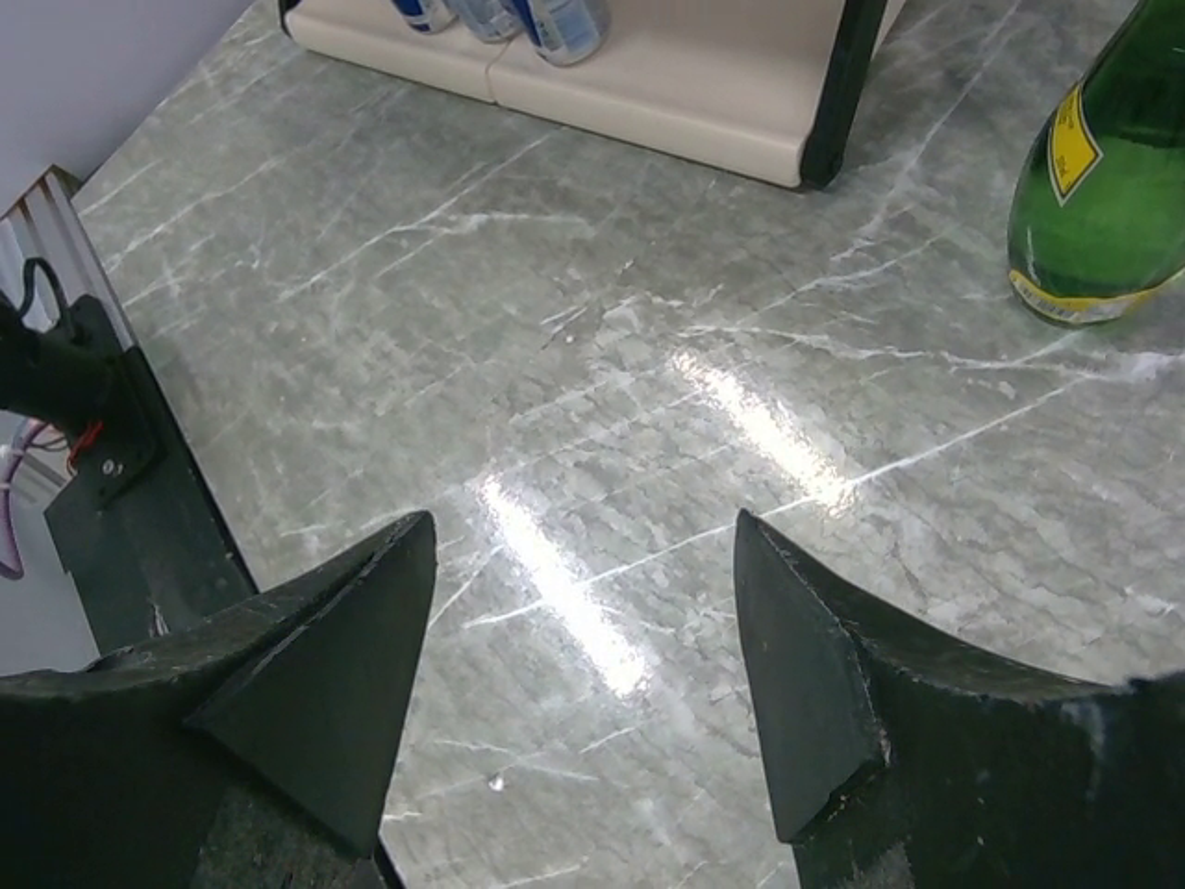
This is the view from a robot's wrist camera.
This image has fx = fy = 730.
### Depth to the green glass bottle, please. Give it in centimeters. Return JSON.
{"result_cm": 25.7}

